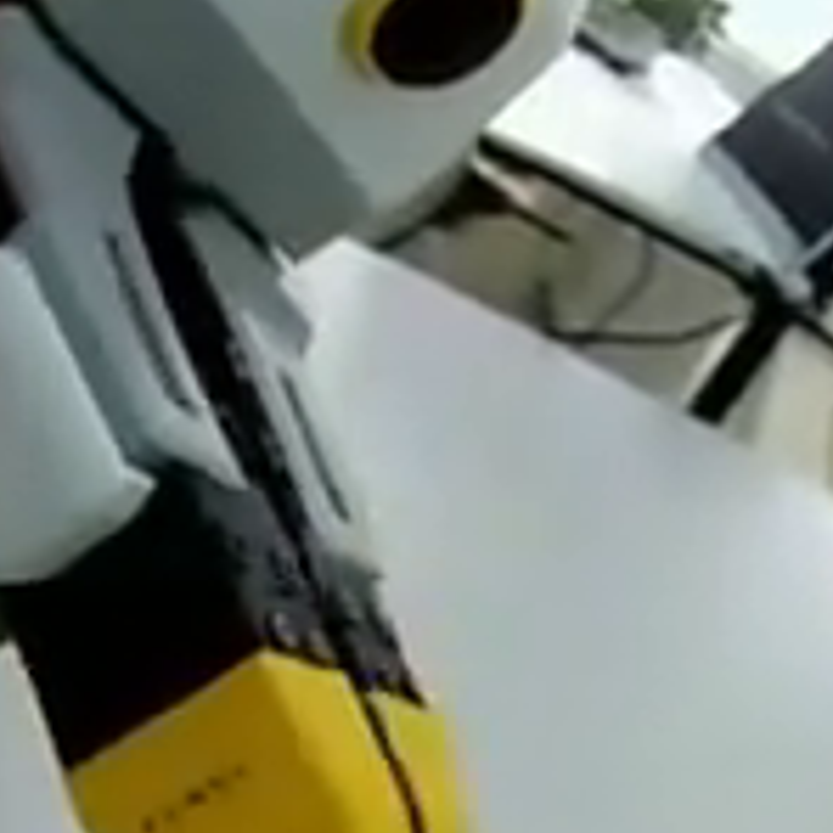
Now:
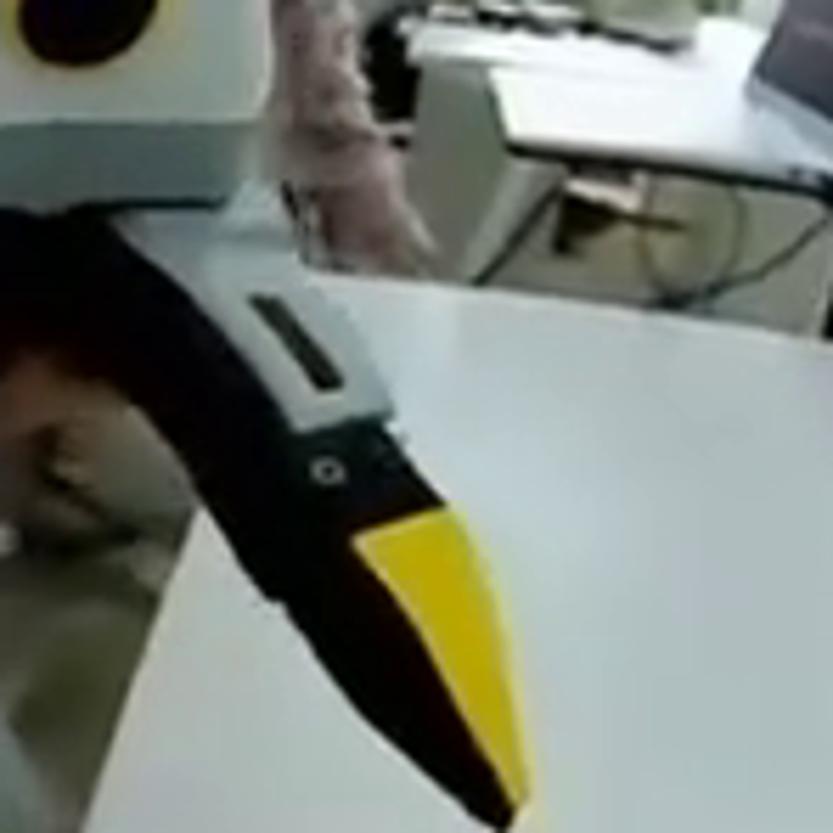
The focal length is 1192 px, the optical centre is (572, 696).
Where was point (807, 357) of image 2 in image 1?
[670, 427]
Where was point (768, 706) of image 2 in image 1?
[587, 782]
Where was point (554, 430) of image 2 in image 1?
[440, 436]
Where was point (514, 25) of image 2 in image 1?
out of view
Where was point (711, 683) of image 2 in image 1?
[540, 744]
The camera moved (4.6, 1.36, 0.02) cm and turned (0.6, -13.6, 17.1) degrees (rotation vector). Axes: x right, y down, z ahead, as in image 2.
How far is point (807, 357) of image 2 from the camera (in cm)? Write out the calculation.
Match in image 1: (670, 427)
Lens distortion: too large to triangulate
Depth by eye ≈ 73.9 cm
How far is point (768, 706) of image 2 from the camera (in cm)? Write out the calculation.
Match in image 1: (587, 782)
Lens distortion: small
With the camera's turn undone = (587, 782) rotated by (-0.6, 13.6, -17.1) degrees = (900, 746)
Parallax in x = 900 - 768 = 132 px
Pixels from centre = 900 - 572 = 328 px
Depth = (focal length * move right - pixels from centre * move ahead) / parallax = (1192 * 4.6 - 328 * 0.02) / 132 = (5483.2 - 6.56) / 132 = 5476.64 / 132 = 41.5 cm
